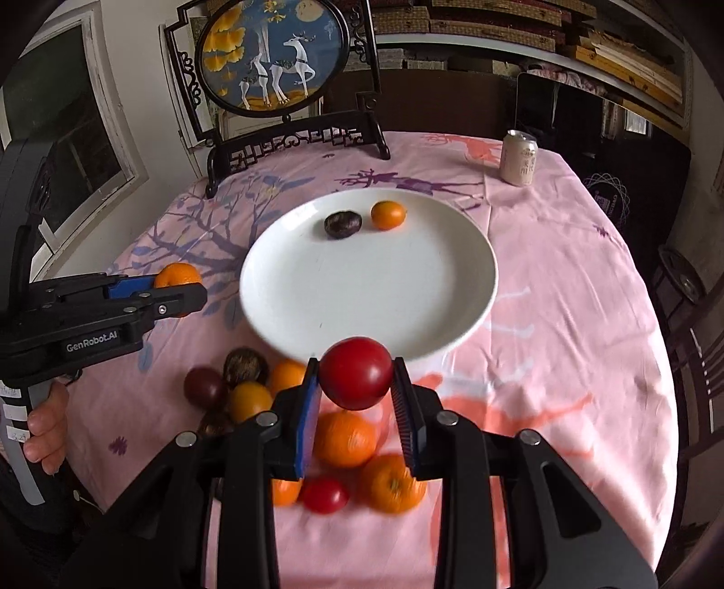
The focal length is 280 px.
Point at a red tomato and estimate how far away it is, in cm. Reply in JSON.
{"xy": [355, 373], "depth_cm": 10.4}
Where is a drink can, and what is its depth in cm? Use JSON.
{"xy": [519, 156], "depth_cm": 36.1}
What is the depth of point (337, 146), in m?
0.573
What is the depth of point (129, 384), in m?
0.227
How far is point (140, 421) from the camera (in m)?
0.199
